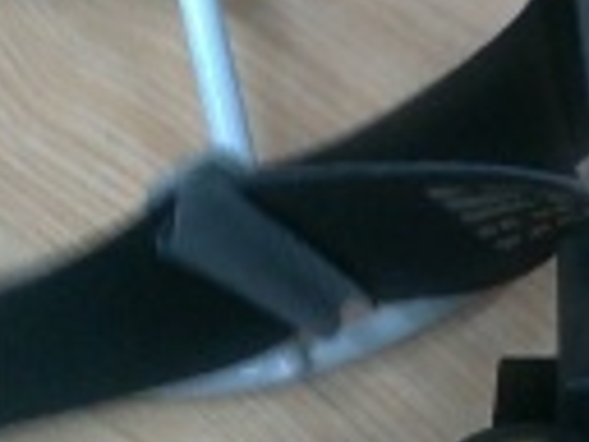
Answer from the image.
> I'd like to know the distance between the spot at (x=471, y=319) and the spot at (x=75, y=57). Answer in mm.
82
> How far off is the spot at (x=370, y=287) from whoever took this picture in mm?
132
> Farther one, the spot at (x=75, y=57) or the spot at (x=471, y=319)?
spot at (x=75, y=57)
> Please give distance of the spot at (x=513, y=393) from the spot at (x=370, y=287). Answer in mm.
44
> How far away does the spot at (x=513, y=393) sit from the point where this was shot in mm?
89
> please estimate depth for the spot at (x=301, y=112)
Answer in mm.
171
